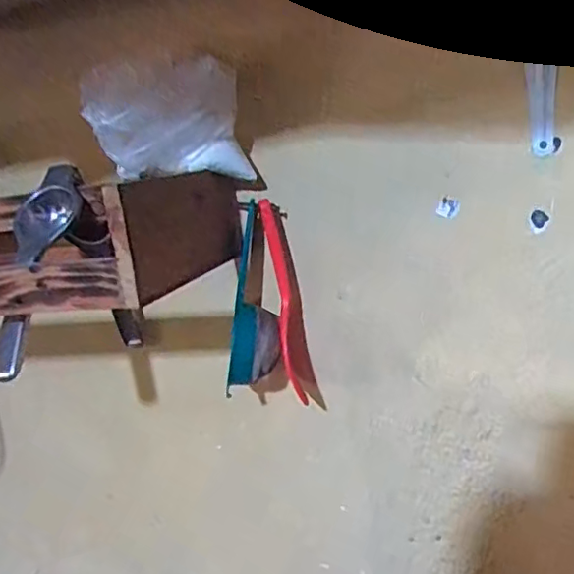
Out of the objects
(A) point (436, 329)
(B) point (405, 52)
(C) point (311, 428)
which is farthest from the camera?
(C) point (311, 428)

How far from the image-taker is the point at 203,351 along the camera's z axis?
678 mm

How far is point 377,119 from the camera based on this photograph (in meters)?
0.553

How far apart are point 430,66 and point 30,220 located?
1.280ft

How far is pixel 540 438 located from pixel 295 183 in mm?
343

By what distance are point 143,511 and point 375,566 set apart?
1.049 feet

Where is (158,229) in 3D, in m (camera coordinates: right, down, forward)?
(-0.097, -0.044, 0.454)

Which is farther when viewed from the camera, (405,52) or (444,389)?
(444,389)

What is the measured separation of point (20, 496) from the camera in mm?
840

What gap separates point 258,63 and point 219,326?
0.274m

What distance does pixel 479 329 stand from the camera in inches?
22.39

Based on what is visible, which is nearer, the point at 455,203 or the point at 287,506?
the point at 455,203

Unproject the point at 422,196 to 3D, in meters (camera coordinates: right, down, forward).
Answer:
(0.125, -0.084, 0.557)

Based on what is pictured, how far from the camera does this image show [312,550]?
701mm

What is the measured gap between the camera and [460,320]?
0.572 meters

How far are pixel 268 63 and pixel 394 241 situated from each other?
7.97 inches

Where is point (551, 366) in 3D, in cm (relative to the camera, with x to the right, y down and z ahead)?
(24.5, 7.3, 55.4)

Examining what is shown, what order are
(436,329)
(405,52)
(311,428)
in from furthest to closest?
(311,428), (436,329), (405,52)

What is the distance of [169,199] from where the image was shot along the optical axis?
47.9 centimetres

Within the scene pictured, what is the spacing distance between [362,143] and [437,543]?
16.91 inches

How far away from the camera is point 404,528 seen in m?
0.657

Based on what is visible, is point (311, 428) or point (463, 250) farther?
point (311, 428)

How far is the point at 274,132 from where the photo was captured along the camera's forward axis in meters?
0.567
